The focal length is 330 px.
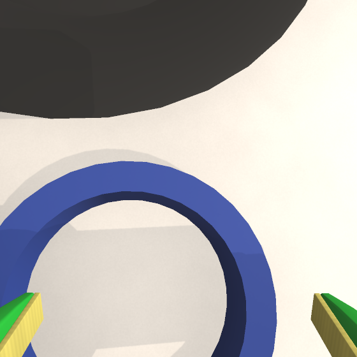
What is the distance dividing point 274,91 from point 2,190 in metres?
0.12

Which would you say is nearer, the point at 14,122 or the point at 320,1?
the point at 14,122

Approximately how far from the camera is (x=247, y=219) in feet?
0.46

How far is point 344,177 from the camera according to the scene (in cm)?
14.8

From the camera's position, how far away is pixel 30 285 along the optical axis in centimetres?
12.4

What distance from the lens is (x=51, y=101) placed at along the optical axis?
0.406 ft

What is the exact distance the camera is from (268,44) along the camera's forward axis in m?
0.14

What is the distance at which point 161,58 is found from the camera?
0.14m

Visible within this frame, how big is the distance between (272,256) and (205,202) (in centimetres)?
4.5

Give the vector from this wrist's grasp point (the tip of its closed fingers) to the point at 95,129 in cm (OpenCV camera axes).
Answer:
(-3.4, -6.1, 3.1)

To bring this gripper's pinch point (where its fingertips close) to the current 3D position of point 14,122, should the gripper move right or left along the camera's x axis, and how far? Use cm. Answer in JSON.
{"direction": "left", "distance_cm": 6.6}

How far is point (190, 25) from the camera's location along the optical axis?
0.461ft

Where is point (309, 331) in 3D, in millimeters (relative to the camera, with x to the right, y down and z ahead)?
(53, 61, 133)

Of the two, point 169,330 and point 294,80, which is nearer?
point 169,330

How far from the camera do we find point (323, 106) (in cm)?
15.3

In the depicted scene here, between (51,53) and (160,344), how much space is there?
4.71 inches

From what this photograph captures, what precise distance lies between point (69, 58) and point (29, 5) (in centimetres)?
3.4

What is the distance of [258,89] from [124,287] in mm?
103

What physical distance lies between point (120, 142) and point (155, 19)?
5.5 cm

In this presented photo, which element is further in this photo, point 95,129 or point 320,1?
point 320,1

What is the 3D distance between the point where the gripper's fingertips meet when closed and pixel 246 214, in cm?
5.1

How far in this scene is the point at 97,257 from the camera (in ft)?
0.42

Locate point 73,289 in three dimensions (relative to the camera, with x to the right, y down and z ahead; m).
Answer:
(-0.039, 0.042, 0.125)

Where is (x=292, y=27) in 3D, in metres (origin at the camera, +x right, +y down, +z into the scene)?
(0.055, -0.072, 0.159)
